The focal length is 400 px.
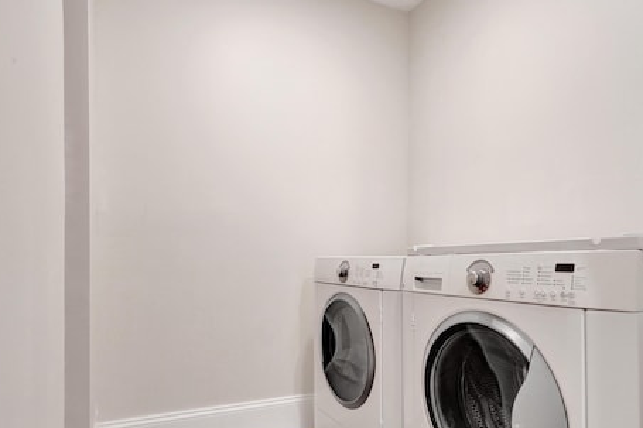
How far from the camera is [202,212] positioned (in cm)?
189

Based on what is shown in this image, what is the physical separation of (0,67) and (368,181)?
1957 mm

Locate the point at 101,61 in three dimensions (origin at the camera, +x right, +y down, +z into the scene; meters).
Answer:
(-0.95, -0.65, 1.77)

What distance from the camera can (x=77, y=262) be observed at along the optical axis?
1.36 meters

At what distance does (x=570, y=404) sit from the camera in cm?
80

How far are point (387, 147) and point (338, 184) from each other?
1.37 ft

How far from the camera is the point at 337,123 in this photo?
88.8 inches

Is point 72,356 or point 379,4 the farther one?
point 379,4

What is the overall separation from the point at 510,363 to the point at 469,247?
1.35 feet

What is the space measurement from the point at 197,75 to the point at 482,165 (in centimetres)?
144

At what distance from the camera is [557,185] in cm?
162

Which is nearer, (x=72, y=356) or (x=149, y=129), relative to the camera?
(x=72, y=356)

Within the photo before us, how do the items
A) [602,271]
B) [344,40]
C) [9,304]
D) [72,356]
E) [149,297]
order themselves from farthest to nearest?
1. [344,40]
2. [149,297]
3. [72,356]
4. [602,271]
5. [9,304]

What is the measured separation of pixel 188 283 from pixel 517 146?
1.62m

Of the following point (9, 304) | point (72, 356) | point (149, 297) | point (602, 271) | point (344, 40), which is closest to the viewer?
point (9, 304)

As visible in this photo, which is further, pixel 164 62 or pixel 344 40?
pixel 344 40

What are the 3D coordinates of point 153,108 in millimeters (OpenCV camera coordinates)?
(-764, -474, 1839)

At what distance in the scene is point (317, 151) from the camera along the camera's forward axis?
2.18m

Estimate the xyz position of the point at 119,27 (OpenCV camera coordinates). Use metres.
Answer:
(-0.89, -0.81, 1.81)

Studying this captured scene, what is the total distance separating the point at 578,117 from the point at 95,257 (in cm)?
198

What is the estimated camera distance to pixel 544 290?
870 millimetres

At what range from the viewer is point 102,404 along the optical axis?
161cm

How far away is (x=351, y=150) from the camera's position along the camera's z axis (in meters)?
2.28
